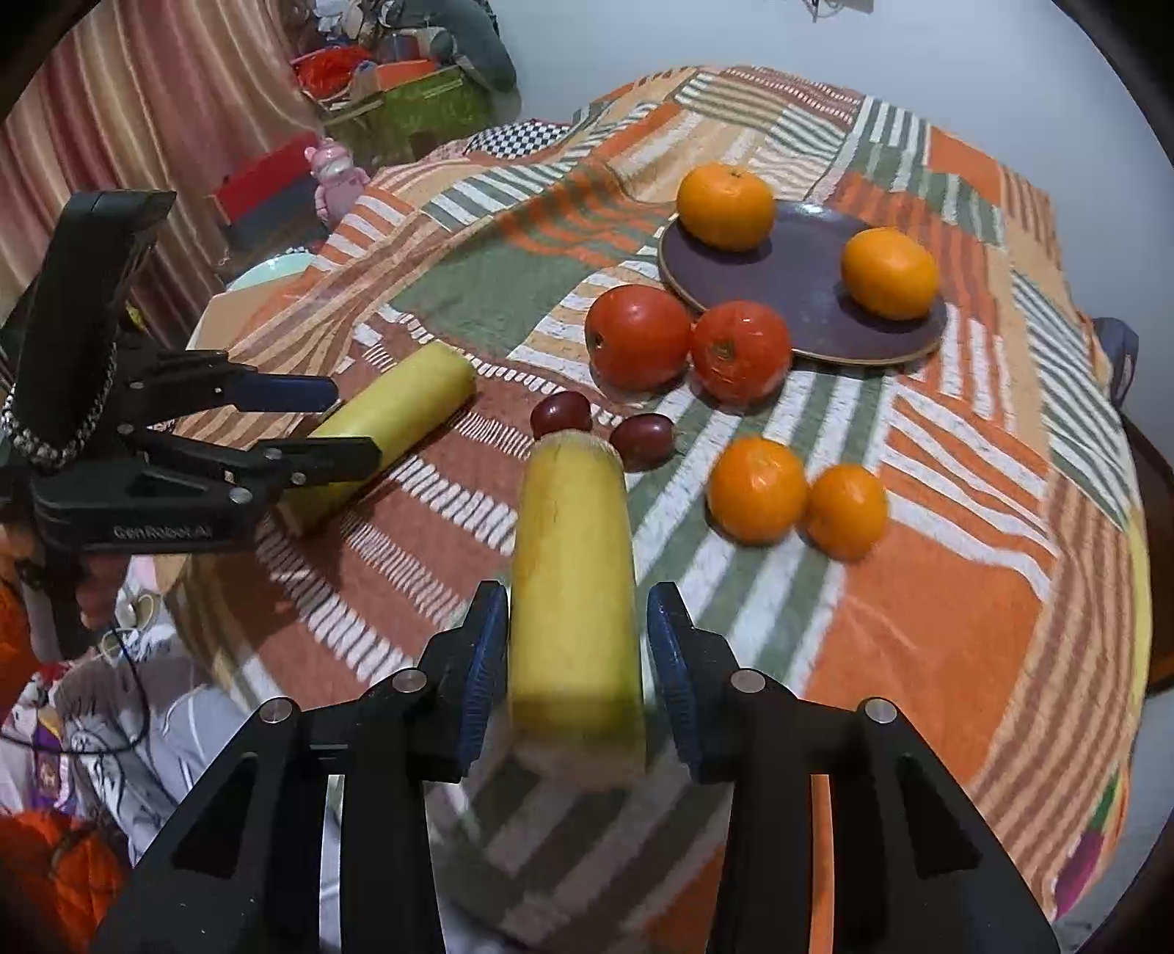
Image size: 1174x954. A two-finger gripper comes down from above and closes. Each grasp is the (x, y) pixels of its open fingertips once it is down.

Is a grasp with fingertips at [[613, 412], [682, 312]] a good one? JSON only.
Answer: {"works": true}

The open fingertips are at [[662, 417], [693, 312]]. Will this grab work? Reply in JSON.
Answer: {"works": true}

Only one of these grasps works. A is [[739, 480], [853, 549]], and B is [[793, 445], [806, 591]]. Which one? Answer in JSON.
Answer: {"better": "B", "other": "too_narrow"}

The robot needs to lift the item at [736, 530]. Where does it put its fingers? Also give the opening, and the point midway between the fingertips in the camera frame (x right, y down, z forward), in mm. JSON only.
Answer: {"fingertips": [[684, 506], [891, 519]], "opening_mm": 85, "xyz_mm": [81, 10, 151]}

